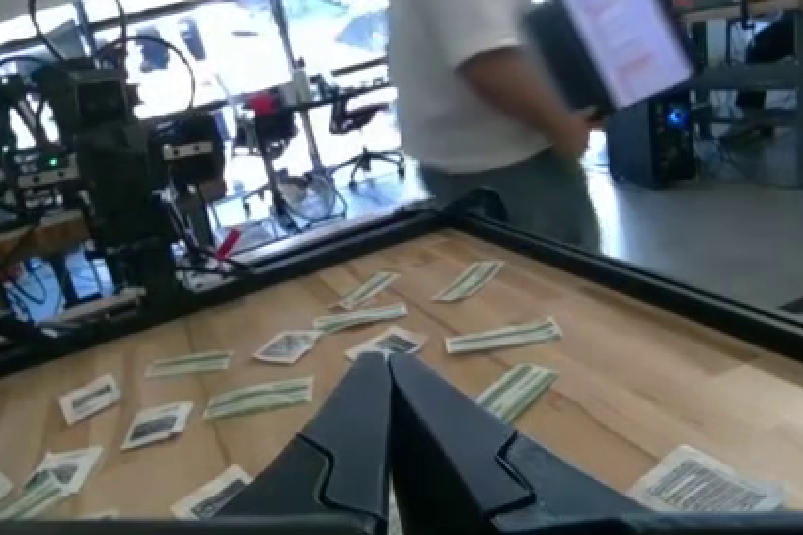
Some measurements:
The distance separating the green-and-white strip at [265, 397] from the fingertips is 16.5 inches.
